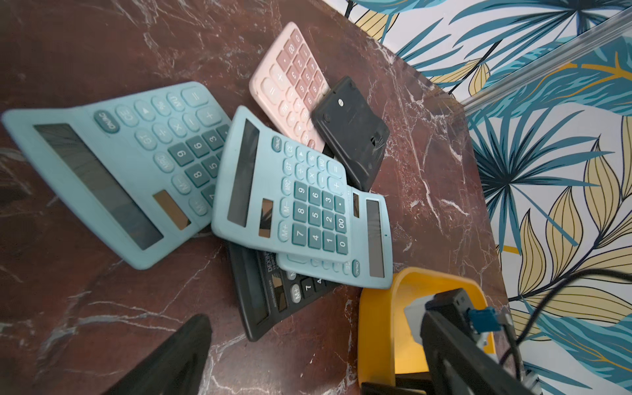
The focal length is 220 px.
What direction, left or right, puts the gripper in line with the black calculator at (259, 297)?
left
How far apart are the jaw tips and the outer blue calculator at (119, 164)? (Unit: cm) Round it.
18
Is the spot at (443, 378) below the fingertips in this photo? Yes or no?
Yes
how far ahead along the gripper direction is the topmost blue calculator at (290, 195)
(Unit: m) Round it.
0.13
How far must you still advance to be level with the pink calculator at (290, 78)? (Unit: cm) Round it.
21
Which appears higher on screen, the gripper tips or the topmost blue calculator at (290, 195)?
The topmost blue calculator at (290, 195)
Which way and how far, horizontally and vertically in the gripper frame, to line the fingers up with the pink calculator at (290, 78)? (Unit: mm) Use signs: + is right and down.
(-27, -87)
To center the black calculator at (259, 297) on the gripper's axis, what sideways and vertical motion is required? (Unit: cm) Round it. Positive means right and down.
(-5, 8)
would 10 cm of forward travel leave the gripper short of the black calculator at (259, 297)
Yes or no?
No
